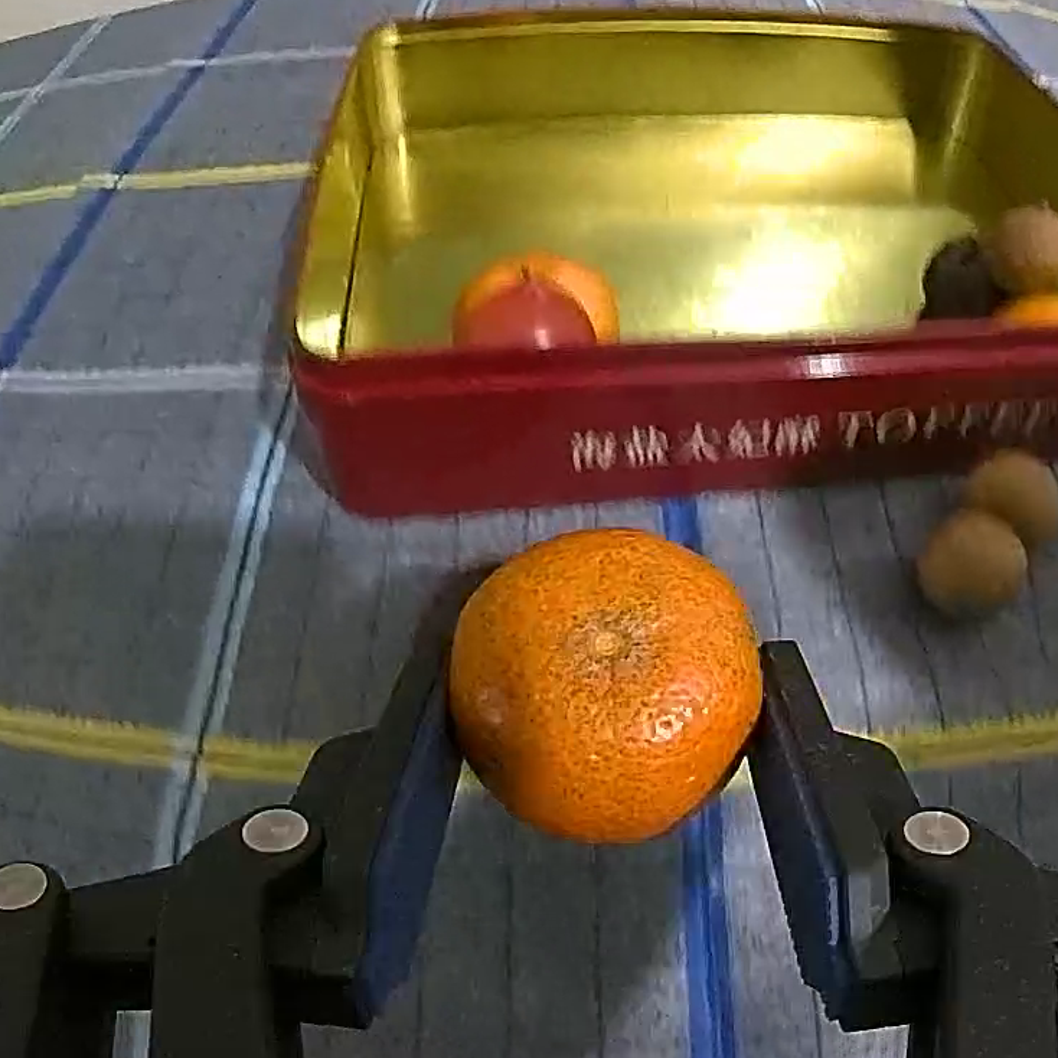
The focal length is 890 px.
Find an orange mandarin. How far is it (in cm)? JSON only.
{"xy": [606, 705], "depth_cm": 9.7}
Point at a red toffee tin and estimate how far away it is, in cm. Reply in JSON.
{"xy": [743, 438], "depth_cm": 19.9}
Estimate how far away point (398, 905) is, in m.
0.076
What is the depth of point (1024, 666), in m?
0.182
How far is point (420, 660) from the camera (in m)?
0.108
